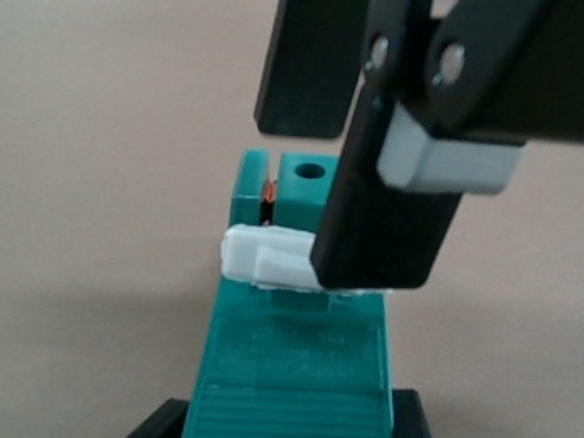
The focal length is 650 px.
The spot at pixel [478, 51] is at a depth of 8 centimetres.
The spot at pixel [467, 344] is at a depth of 20 centimetres.
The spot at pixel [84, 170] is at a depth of 26 centimetres.
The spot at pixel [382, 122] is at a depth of 10 centimetres.
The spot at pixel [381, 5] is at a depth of 10 centimetres.
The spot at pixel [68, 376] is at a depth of 18 centimetres.
